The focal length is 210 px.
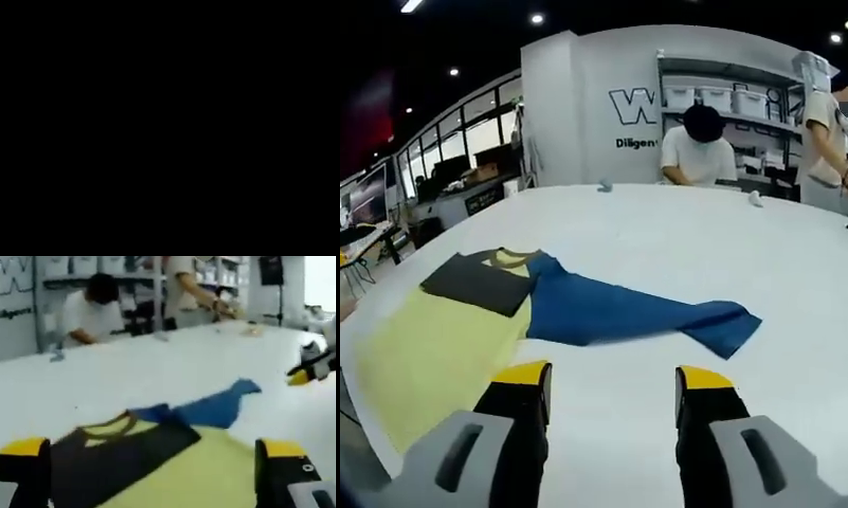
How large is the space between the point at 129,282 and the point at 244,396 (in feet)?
9.12

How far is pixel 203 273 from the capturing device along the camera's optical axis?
3107mm

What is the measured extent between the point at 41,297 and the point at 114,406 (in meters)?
1.76

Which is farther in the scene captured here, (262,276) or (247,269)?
(247,269)

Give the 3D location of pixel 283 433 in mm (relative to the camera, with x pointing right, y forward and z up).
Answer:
(257, 399, -122)

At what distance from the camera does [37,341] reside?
7.208ft

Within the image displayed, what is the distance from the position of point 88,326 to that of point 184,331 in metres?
0.68

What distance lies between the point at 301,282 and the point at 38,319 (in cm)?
570.7

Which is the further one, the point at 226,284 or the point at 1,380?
the point at 226,284

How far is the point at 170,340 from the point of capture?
3.895ft

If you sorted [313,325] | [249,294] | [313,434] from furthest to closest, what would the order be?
[249,294], [313,325], [313,434]

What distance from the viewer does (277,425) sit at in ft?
1.40

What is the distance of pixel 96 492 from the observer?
263mm

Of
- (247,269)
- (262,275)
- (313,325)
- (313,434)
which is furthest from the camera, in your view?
(247,269)

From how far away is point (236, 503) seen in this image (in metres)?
0.25

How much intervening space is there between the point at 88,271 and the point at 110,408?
1996 mm

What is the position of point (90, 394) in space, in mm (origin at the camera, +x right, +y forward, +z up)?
(-220, 559, -40)

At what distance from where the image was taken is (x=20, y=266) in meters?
1.71

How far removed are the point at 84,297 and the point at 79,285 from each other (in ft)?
4.52

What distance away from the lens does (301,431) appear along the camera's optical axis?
39.5 centimetres

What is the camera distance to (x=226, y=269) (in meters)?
3.57

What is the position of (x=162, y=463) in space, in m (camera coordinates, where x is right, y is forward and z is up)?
(-0.007, 0.336, -0.141)
